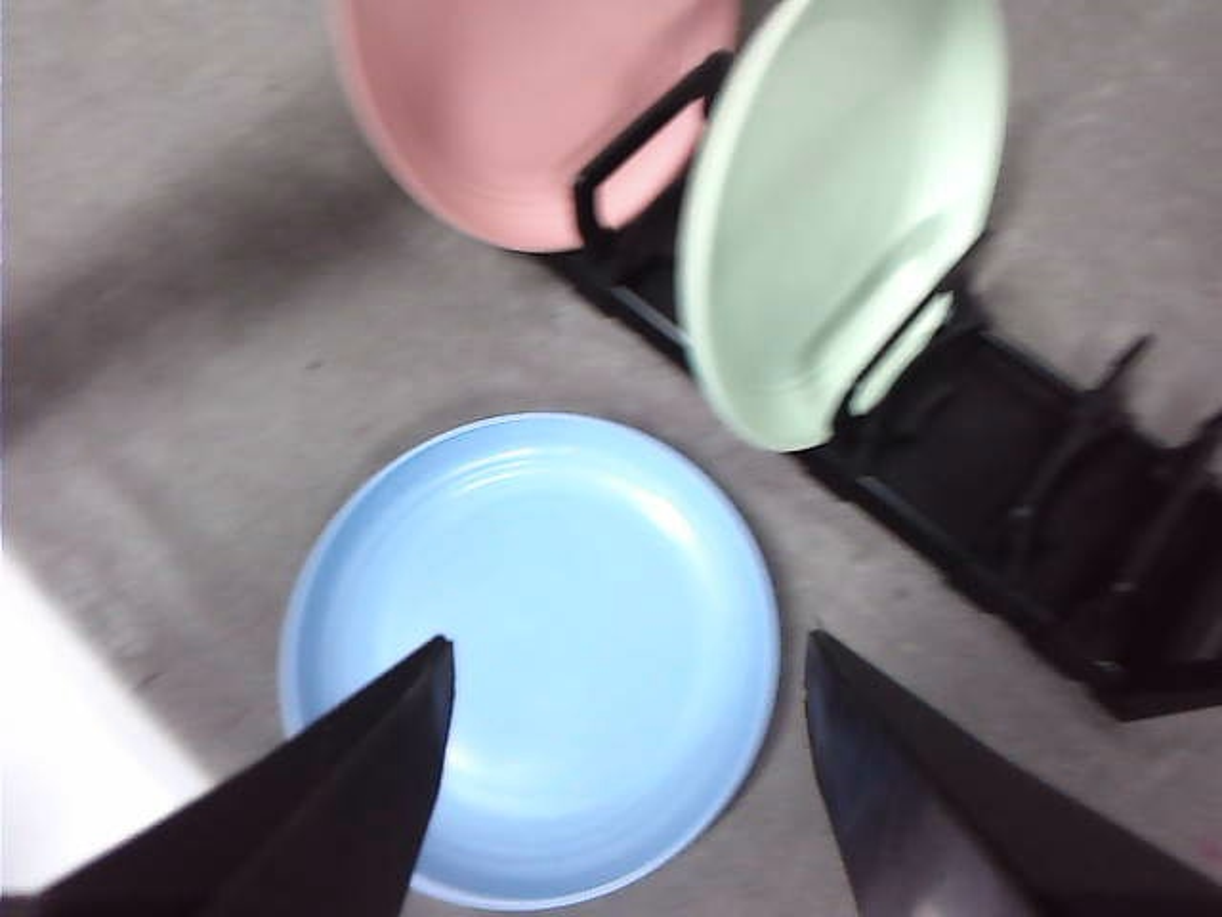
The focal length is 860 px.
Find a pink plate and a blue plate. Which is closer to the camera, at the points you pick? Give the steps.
Pink plate: pixel (518, 98), depth ≈ 41.5 cm
Blue plate: pixel (545, 640), depth ≈ 37.5 cm
Comparison: 37.5 < 41.5
Closer: blue plate
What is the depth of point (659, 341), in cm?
42.4
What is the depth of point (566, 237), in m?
0.428
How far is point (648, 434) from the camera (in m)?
0.417
